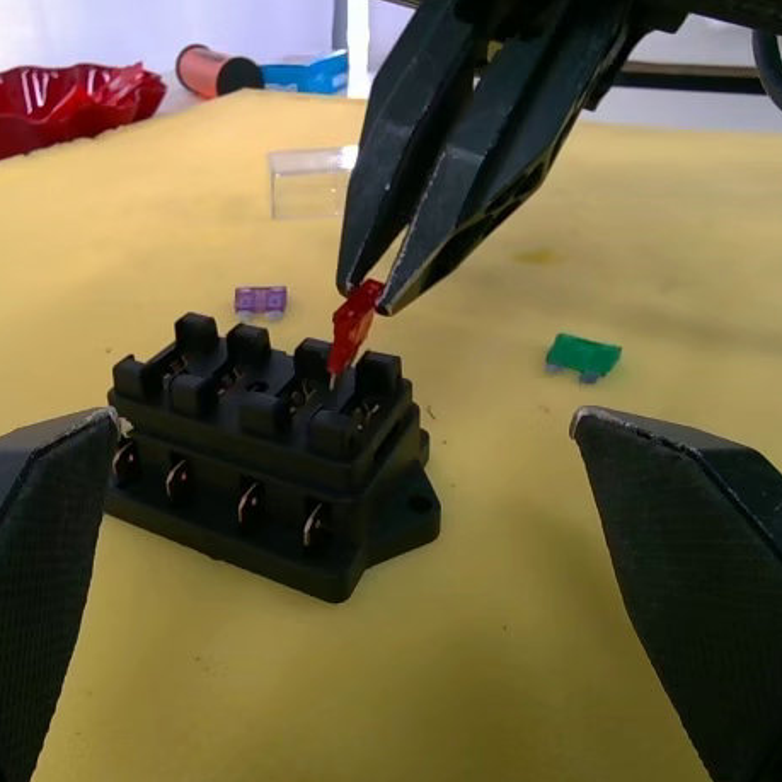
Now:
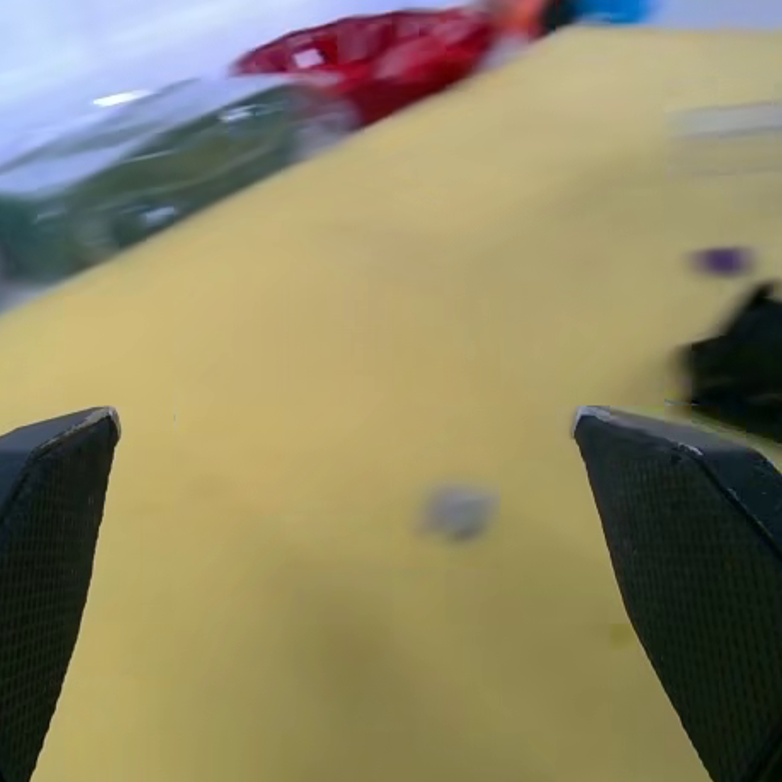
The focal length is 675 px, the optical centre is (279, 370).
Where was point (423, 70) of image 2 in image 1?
[69, 117]
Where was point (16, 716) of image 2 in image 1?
on the gripper
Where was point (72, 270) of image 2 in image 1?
out of view
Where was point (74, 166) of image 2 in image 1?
out of view
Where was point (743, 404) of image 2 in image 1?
[155, 462]
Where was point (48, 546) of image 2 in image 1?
on the gripper
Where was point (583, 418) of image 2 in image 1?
on the gripper
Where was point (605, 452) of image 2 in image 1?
on the gripper
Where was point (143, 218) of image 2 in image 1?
out of view
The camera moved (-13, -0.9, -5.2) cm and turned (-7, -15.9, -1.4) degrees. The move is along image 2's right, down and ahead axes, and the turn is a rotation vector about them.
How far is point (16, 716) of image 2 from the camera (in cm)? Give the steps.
In image 1: it moves with the camera, so can't triangulate
Depth ≈ 6.6 cm
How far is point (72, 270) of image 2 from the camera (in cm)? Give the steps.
In image 1: out of view, so can't triangulate
Depth ≈ 42.4 cm
